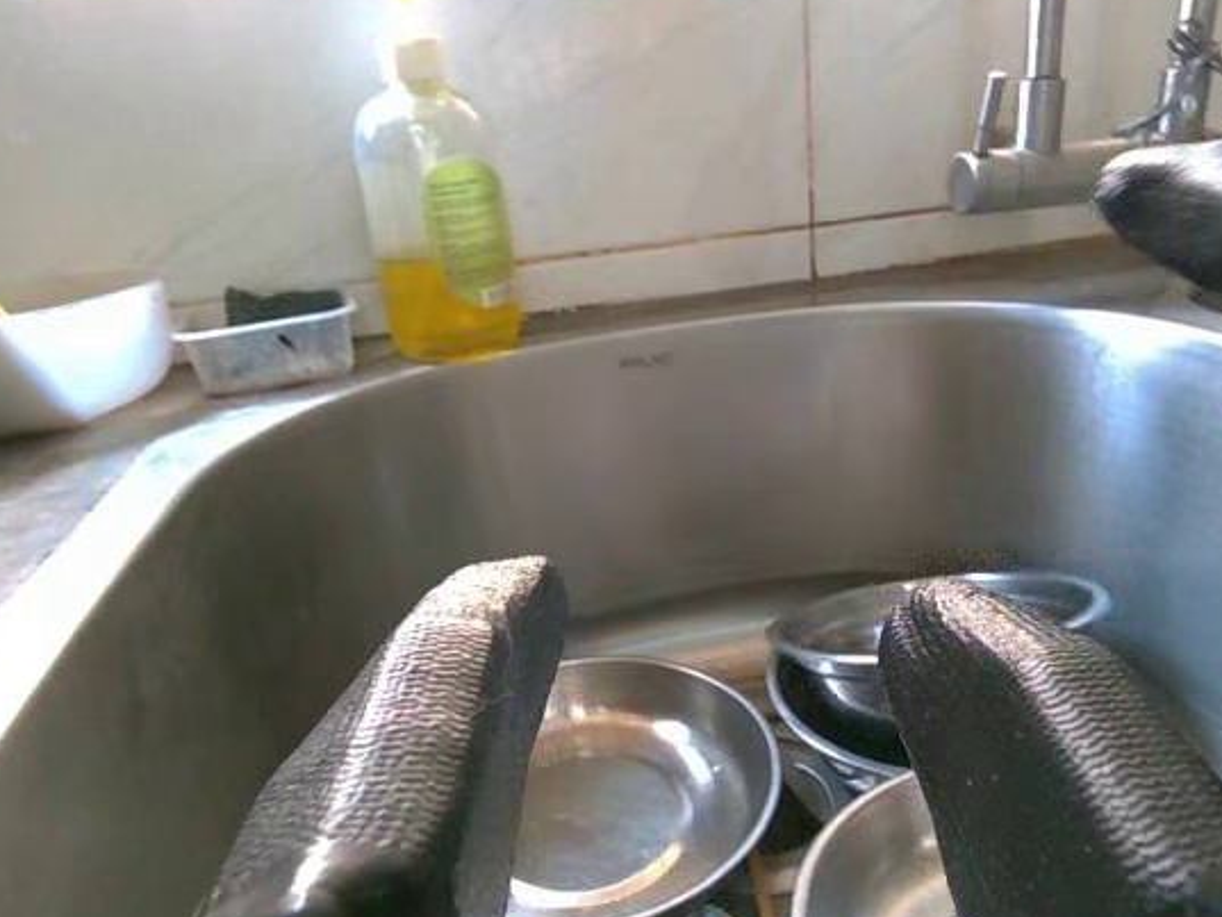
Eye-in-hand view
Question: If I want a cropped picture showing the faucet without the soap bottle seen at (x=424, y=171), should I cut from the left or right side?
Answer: Left.

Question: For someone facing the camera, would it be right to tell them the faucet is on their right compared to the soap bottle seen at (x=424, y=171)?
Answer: No.

